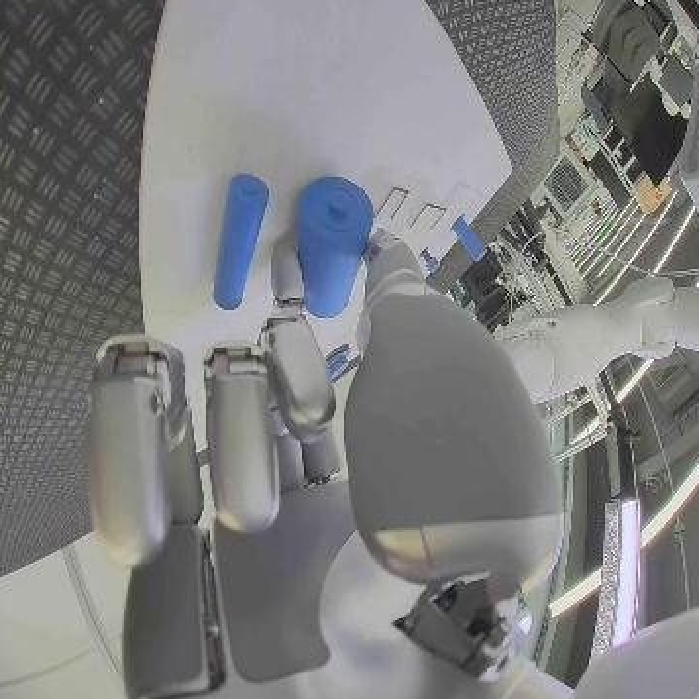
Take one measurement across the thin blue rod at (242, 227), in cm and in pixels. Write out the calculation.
Actual size ~ 4.7 cm
Opposite edges: (229, 308), (251, 176)
Apparent size = sqrt((251 - 229)**2 + (308 - 176)**2) = 134 px
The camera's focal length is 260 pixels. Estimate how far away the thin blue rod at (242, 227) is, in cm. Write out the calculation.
Depth = focal length * actual size / apparent size = 260 * 4.7 / 134 = 9.1 cm
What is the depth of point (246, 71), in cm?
6.1
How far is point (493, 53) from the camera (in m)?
0.114
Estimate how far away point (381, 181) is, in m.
0.140
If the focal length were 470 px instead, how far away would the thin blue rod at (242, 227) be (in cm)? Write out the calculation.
Depth = focal length * actual size / apparent size = 470 * 4.7 / 134 = 16.5 cm
